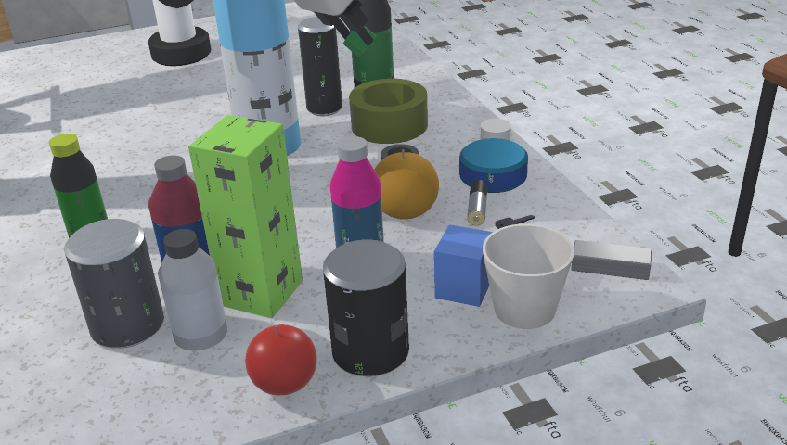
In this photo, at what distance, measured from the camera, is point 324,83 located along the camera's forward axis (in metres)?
1.23

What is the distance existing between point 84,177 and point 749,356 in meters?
1.31

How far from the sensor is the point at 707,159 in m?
2.34

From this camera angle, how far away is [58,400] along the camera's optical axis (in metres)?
0.80

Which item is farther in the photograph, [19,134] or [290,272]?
[19,134]

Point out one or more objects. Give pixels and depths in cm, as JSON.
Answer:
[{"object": "key", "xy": [511, 221], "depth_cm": 100.7}, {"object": "block", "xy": [461, 266], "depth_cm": 86.5}]

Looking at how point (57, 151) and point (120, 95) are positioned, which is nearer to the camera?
point (57, 151)

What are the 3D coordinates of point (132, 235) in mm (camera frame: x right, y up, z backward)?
(-248, -13, -823)

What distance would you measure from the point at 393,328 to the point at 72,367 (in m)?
0.32

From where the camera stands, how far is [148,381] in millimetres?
815

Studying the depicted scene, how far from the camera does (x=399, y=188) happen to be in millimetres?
979

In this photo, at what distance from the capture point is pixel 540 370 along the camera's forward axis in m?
0.84

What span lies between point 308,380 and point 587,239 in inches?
14.76

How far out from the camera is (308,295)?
91.4 centimetres

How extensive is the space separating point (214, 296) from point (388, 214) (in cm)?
25.6

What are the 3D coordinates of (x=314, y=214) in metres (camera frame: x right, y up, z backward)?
(-0.096, 0.009, -1.044)

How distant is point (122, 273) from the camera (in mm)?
808

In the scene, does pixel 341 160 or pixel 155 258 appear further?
pixel 155 258
